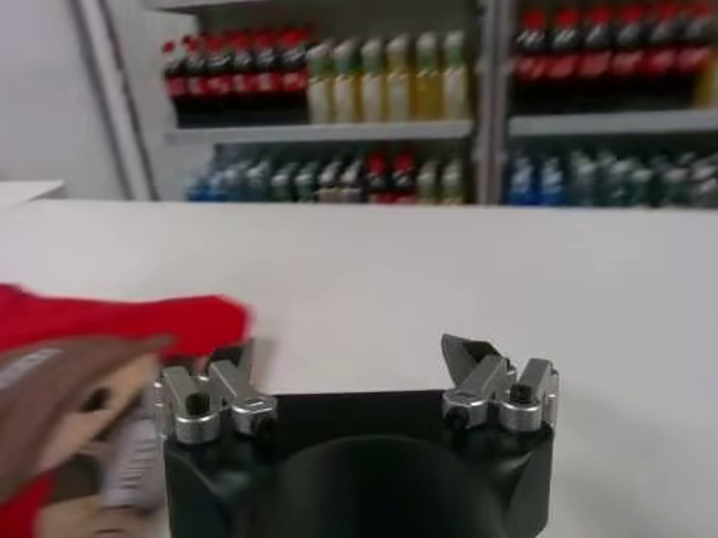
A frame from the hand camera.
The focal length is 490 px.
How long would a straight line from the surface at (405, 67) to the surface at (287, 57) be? Approximately 0.32 m.
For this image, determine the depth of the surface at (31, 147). Approximately 2.31 m.
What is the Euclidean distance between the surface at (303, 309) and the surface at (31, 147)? Approximately 2.50 m.
